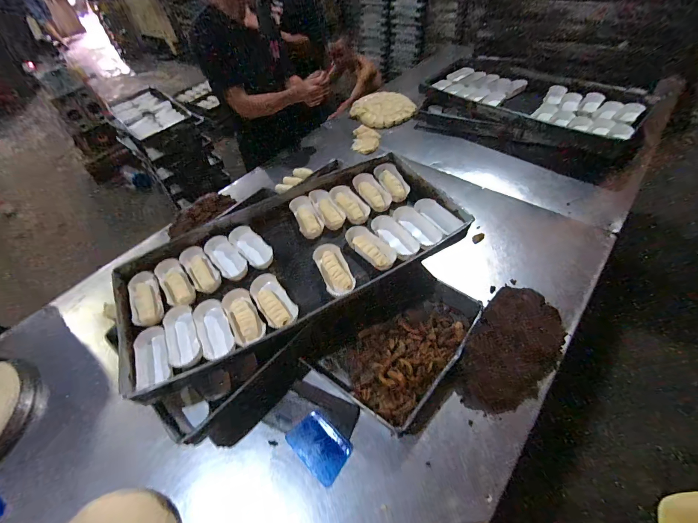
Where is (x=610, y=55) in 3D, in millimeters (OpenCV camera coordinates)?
(887, -699, 1072)

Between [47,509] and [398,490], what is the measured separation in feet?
2.49

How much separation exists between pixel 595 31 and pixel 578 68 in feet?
0.36

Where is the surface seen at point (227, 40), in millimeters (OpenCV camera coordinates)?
(-462, -840, 1199)

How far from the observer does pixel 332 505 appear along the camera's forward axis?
58.0cm

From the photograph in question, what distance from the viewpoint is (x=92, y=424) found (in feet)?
2.61

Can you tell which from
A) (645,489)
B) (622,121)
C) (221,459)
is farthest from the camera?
(622,121)

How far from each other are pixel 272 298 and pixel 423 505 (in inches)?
19.18

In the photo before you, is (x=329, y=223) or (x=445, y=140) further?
(x=445, y=140)

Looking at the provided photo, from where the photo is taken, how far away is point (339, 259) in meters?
0.74

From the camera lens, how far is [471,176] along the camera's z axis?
1.10m

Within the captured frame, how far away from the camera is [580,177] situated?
100.6 cm

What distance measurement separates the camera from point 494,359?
69.1 centimetres

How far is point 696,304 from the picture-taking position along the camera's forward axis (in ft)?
1.64

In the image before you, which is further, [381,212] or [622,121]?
[622,121]

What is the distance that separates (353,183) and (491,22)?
3.293 ft

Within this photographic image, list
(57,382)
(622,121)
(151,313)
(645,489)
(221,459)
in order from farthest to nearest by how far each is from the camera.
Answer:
1. (622,121)
2. (57,382)
3. (151,313)
4. (221,459)
5. (645,489)

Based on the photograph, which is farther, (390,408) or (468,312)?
(468,312)

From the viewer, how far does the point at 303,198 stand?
87.2cm

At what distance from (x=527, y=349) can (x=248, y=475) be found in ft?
2.10

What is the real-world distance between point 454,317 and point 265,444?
0.49 m

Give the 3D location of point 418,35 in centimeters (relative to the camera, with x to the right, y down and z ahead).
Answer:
(31.8, -104.1, 145.5)

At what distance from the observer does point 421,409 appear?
0.66 meters
